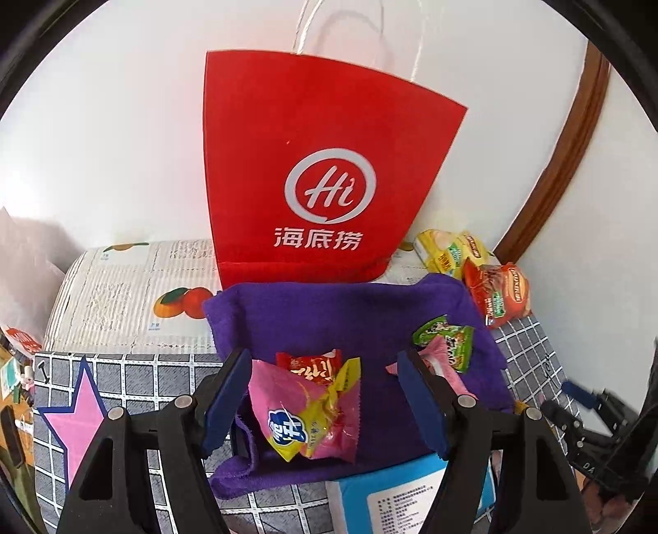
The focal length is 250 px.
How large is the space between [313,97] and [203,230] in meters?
0.27

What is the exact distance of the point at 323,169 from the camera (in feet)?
0.66

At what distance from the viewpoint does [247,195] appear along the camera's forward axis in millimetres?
208

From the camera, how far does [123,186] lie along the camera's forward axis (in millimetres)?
247

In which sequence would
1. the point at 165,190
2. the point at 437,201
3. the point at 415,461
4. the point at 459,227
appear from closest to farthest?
the point at 415,461 → the point at 165,190 → the point at 437,201 → the point at 459,227

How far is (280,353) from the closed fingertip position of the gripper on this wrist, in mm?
140

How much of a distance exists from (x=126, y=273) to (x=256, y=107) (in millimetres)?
296

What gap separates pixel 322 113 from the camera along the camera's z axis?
15.8 centimetres

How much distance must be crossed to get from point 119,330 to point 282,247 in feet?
0.76

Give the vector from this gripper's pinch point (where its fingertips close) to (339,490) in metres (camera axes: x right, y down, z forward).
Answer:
(0.012, 0.121, 0.014)

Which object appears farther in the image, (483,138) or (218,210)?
(483,138)

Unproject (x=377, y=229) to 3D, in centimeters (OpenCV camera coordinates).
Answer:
(5.9, -6.2, 27.2)

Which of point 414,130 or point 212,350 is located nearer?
point 414,130

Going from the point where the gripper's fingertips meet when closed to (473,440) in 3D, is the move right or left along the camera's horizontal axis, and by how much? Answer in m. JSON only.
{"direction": "right", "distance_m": 0.043}

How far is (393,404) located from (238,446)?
16.8 centimetres

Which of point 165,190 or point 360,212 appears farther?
point 165,190

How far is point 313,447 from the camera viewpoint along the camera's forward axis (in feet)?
0.54

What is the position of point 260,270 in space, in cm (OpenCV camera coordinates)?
(-7.5, -1.7, 29.1)

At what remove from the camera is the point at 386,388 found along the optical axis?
0.26 metres

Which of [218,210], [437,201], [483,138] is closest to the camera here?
[218,210]

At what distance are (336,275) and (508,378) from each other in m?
0.32

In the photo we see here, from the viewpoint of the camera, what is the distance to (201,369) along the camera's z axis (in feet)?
0.76

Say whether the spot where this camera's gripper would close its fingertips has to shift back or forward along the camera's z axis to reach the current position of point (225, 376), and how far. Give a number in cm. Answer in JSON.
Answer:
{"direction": "back", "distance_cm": 4.4}

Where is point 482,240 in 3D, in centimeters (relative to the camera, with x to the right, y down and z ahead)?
(40.7, -11.5, 55.2)

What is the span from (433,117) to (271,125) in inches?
5.44

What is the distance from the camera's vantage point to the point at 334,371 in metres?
0.25

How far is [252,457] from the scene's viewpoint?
0.16m
